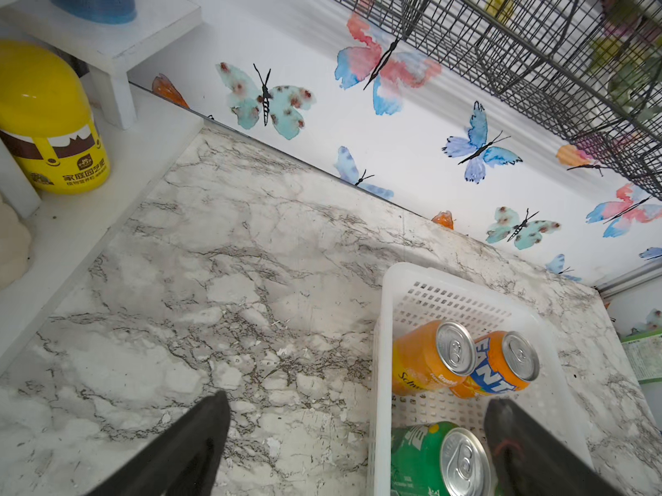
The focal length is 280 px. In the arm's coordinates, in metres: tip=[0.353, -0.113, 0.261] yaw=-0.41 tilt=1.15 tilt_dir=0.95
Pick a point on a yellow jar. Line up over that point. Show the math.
Yellow jar: pixel (25, 88)
Going straight down, the gripper lands at: (253, 450)
Gap right in the picture ≈ -0.244 m
Gap up in the picture ≈ 0.223 m
Picture right, in the arm's axes = (cos(yaw), sin(yaw)) = (cos(-0.41), sin(-0.41)) = (0.917, -0.399)
Picture up, in the arm's axes = (-sin(yaw), cos(yaw)) = (0.399, 0.917)
Move = gap right × picture right + gap up × picture up = -0.244 × (0.917, -0.399) + 0.223 × (0.399, 0.917) = (-0.135, 0.302) m
New position = tip + move = (0.353, -0.113) + (-0.135, 0.302) = (0.218, 0.189) m
Length of the move = √((-0.135)² + 0.302²) = 0.331 m
Lined up to begin with (within 0.02 m)? 0.331 ≥ 0.02, so no
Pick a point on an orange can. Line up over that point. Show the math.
Orange can: pixel (433, 354)
Going straight down, the gripper lands at: (253, 450)
Gap right in the picture ≈ 0.142 m
Gap up in the picture ≈ 0.073 m
Picture right, in the arm's axes = (cos(yaw), sin(yaw)) = (cos(-0.41), sin(-0.41)) = (0.917, -0.399)
Picture up, in the arm's axes = (-sin(yaw), cos(yaw)) = (0.399, 0.917)
Move = gap right × picture right + gap up × picture up = 0.142 × (0.917, -0.399) + 0.073 × (0.399, 0.917) = (0.159, 0.010) m
New position = tip + move = (0.353, -0.113) + (0.159, 0.010) = (0.512, -0.103) m
Length of the move = √(0.159² + 0.010²) = 0.159 m
Lined up to begin with (within 0.02 m)? 0.159 ≥ 0.02, so no
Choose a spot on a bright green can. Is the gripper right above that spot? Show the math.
Bright green can: pixel (439, 460)
Going straight down, the gripper lands at: (253, 450)
Gap right in the picture ≈ 0.132 m
Gap up in the picture ≈ -0.009 m
Picture right, in the arm's axes = (cos(yaw), sin(yaw)) = (cos(-0.41), sin(-0.41)) = (0.917, -0.399)
Picture up, in the arm's axes = (-sin(yaw), cos(yaw)) = (0.399, 0.917)
Move = gap right × picture right + gap up × picture up = 0.132 × (0.917, -0.399) + (-0.009) × (0.399, 0.917) = (0.117, -0.061) m
New position = tip + move = (0.353, -0.113) + (0.117, -0.061) = (0.470, -0.174) m
Length of the move = √(0.117² + (-0.061)²) = 0.132 m
Lined up (within 0.02 m)? 0.132 ≥ 0.02, so no
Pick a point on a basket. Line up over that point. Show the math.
Basket: pixel (425, 295)
Going straight down, the gripper lands at: (253, 450)
Gap right in the picture ≈ 0.174 m
Gap up in the picture ≈ 0.157 m
Picture right, in the arm's axes = (cos(yaw), sin(yaw)) = (cos(-0.41), sin(-0.41)) = (0.917, -0.399)
Picture up, in the arm's axes = (-sin(yaw), cos(yaw)) = (0.399, 0.917)
Move = gap right × picture right + gap up × picture up = 0.174 × (0.917, -0.399) + 0.157 × (0.399, 0.917) = (0.222, 0.075) m
New position = tip + move = (0.353, -0.113) + (0.222, 0.075) = (0.575, -0.038) m
Length of the move = √(0.222² + 0.075²) = 0.234 m
Lined up to begin with (within 0.02 m)? 0.234 ≥ 0.02, so no
